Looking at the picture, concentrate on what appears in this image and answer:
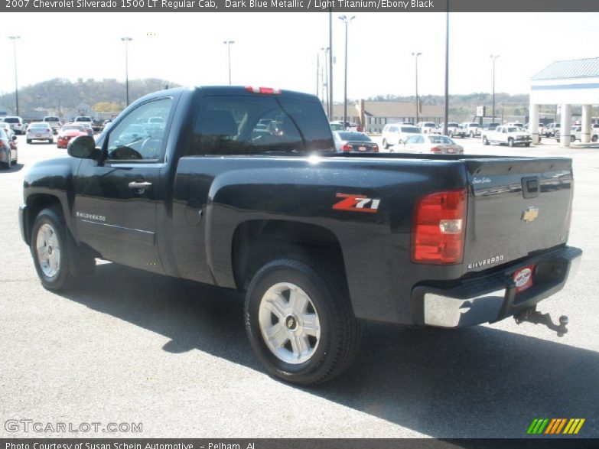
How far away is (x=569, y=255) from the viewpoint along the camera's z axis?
4.48 meters

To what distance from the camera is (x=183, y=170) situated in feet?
15.7

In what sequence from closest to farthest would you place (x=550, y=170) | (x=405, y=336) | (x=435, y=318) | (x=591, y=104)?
(x=435, y=318) < (x=550, y=170) < (x=405, y=336) < (x=591, y=104)

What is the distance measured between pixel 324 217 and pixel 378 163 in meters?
0.47

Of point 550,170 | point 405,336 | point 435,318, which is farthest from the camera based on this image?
point 405,336

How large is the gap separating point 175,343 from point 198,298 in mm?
1309

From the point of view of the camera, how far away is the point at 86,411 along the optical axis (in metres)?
3.81

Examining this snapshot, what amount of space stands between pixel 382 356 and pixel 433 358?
37 centimetres

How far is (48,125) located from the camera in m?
49.5

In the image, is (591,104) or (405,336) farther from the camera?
(591,104)

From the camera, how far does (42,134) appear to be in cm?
4839

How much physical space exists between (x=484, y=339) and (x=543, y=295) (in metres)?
1.08

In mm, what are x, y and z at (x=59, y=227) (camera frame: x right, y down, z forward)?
(-2341, 30, 6181)

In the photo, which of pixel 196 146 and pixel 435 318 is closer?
pixel 435 318

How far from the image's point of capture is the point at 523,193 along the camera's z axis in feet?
13.1

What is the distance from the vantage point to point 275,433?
3.54 meters

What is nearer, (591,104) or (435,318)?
(435,318)

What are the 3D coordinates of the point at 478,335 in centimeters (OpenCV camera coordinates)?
(147, 91, 522)

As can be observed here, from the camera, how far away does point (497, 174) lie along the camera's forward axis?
3.74 metres

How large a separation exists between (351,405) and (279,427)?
54 centimetres

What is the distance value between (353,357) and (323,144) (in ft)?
8.51

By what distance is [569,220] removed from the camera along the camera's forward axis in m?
4.81

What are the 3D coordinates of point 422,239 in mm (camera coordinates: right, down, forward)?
(678, 80, 3488)
